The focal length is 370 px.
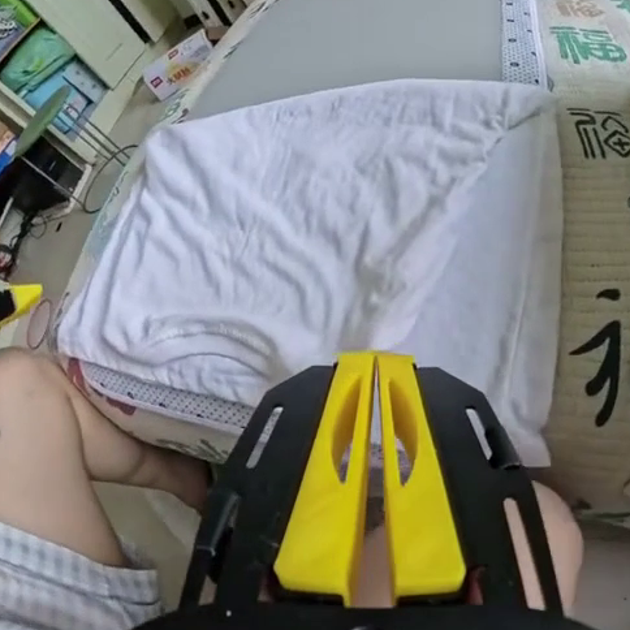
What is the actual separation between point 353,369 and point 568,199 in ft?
0.998

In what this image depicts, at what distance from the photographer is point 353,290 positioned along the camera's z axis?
0.293 m

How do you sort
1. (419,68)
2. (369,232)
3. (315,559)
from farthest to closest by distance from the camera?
(419,68) > (369,232) > (315,559)

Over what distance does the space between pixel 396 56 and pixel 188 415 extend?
1.637 ft

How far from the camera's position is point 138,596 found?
0.352 meters

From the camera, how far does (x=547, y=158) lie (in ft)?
0.941

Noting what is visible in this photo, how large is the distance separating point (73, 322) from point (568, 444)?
56.9cm

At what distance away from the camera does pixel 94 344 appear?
41.2 centimetres

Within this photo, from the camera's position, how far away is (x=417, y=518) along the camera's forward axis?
61 mm

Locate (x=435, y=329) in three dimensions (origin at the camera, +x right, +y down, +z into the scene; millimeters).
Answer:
(89, 10, 261)

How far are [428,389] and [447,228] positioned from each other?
0.705 feet

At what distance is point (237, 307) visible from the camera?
1.117ft

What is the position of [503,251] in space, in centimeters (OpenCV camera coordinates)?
(14.8, -5.4, 26.7)

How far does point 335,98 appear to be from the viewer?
0.391m

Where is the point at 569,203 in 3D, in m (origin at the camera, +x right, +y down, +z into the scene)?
(0.227, -0.109, 0.276)

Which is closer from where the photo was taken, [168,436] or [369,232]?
[369,232]

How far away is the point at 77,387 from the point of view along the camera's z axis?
48.7cm

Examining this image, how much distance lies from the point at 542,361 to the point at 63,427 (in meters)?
0.573

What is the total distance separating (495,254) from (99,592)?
1.812 ft

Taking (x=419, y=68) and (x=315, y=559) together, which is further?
(x=419, y=68)

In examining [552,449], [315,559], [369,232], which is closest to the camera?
[315,559]

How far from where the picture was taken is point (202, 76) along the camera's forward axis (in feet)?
2.214

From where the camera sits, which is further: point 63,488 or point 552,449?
point 63,488
